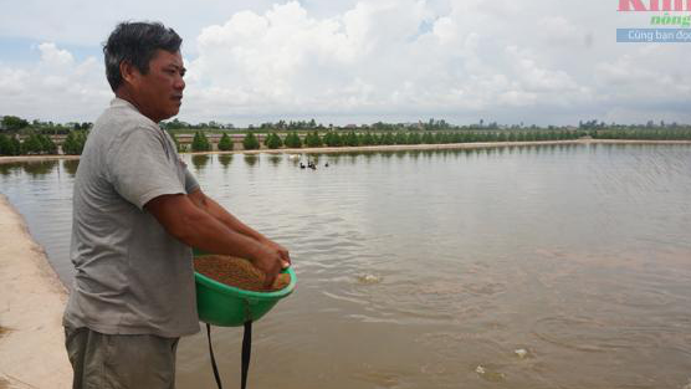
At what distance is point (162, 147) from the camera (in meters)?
1.71

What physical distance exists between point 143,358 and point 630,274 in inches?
317

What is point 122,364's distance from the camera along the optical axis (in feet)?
5.86

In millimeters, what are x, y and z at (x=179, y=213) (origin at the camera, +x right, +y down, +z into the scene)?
(-507, 57, 1638)

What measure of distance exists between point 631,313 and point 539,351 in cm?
180

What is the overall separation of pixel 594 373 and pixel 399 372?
1803mm

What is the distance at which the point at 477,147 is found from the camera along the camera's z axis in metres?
66.4

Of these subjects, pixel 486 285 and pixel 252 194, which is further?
pixel 252 194

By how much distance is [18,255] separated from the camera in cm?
838

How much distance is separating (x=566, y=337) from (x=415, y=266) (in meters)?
3.12

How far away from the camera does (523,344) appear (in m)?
5.48

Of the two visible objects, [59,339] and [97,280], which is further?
[59,339]

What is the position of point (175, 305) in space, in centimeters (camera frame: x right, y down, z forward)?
(-58, 38, 184)

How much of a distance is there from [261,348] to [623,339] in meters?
3.82

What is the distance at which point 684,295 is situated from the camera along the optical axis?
702cm

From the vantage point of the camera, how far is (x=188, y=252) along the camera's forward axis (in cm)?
190

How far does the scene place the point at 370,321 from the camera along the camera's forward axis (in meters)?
6.17

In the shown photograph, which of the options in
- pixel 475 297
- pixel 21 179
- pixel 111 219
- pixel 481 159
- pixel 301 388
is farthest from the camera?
pixel 481 159

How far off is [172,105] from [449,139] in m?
69.6

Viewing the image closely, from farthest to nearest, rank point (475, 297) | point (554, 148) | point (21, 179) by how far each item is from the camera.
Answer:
point (554, 148), point (21, 179), point (475, 297)

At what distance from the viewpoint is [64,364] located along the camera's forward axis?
442cm

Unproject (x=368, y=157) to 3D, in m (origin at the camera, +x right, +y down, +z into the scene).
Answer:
(1.82, -2.92, 41.65)
